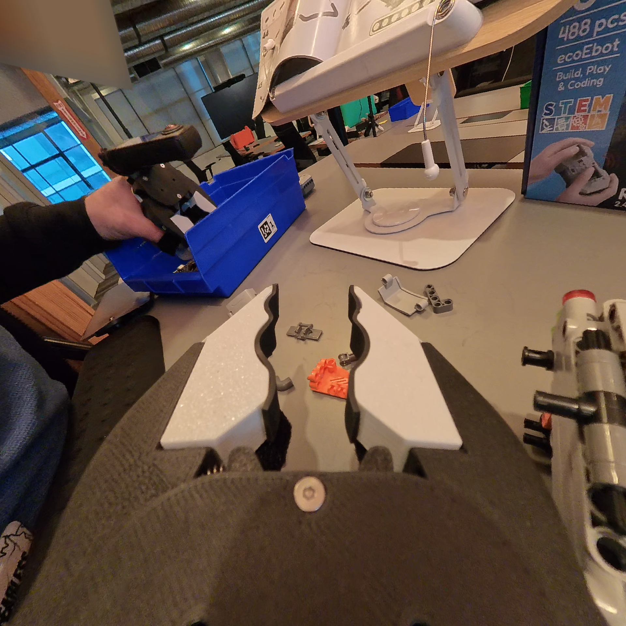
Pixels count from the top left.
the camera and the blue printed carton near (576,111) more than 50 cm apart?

No

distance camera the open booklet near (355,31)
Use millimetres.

Roughly 220 mm.

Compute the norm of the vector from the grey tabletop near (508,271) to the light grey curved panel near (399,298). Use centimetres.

Around 9.2 cm.

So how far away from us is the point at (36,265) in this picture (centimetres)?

Somewhere near 35.0 cm.

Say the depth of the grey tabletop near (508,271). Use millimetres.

226 mm from the camera.

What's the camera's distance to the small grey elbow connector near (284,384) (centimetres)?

The depth is 21.5 cm.

